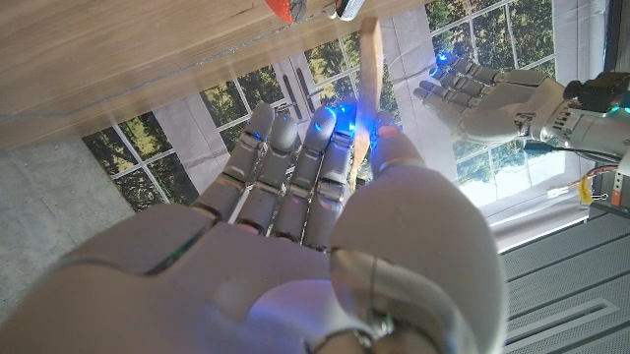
Q1. What distance separates pixel 563,80 from the camera in millimeters? A rough figure will do. Number only.
A1. 734

Q2. Is pixel 516,34 further away from the camera than pixel 285,46? Return a boolean.
A2. True

Q3. Pixel 563,80 is how far from pixel 229,100 in millimeters? A rough figure will do. Number only.
A3. 1090

Q4. Using depth, how far is pixel 285,46 from pixel 516,34 in millimeters? A rough figure will do. Number only.
A4. 733

Q5. What's the depth to pixel 229,100 in millimeters? A rough figure will do. Number only.
A5. 670

Q6. How far from the camera would you say pixel 571,15 is in millimeters? A rough figure will do. Number only.
A6. 678

Q7. What's the range from the camera to pixel 523,284 in millimeters? A rough figure will do. Number only.
A7. 1454

